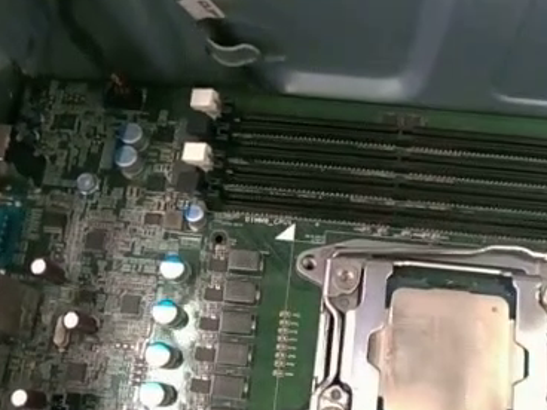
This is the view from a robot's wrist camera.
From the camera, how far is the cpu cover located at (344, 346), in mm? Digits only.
185

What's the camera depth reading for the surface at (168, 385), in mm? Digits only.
188

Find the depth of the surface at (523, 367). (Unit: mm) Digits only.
177

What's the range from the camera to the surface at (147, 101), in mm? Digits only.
227

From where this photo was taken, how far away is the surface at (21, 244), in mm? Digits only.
211

